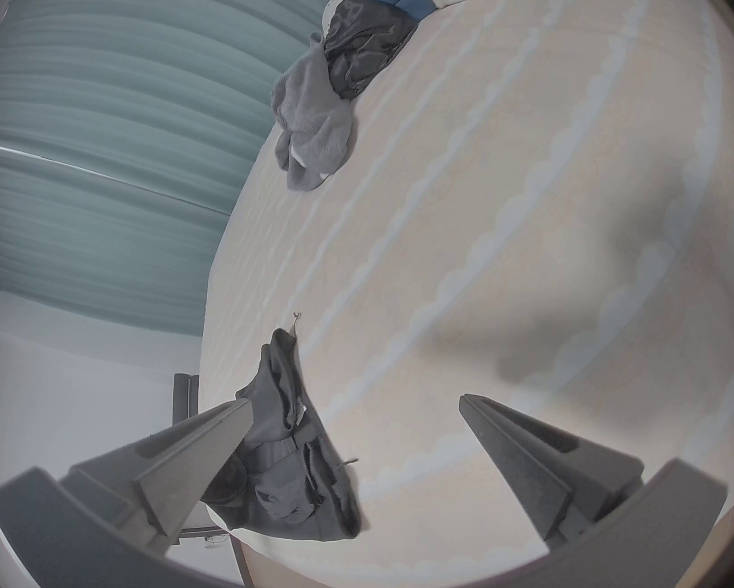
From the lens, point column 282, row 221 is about 16in away.
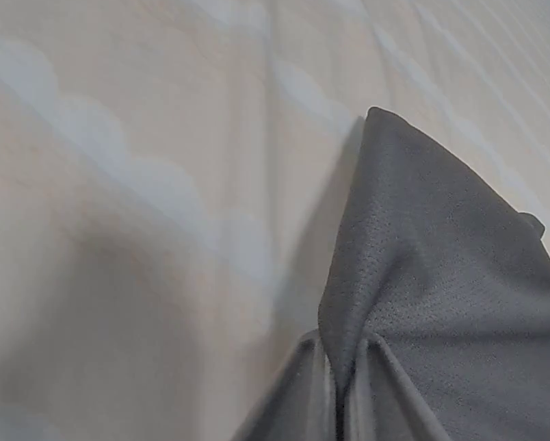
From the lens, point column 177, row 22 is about 5in away.
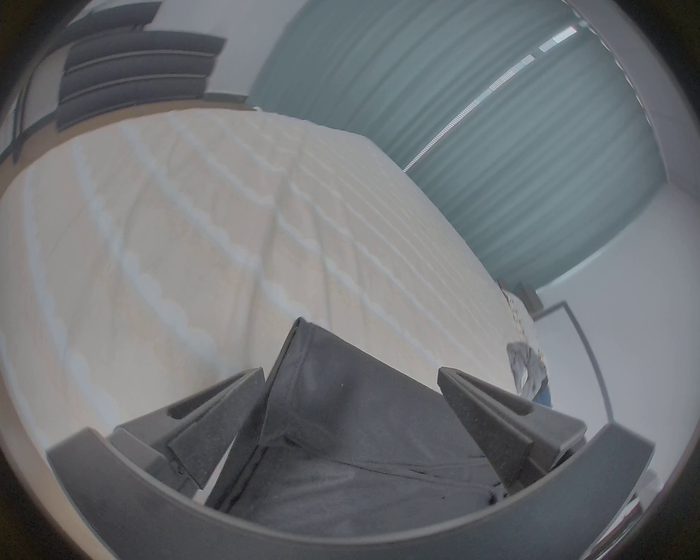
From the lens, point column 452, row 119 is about 37in away.
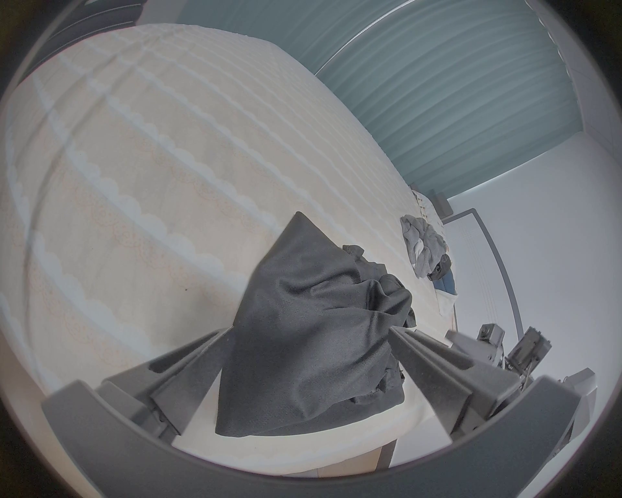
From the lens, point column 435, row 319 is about 21in away.
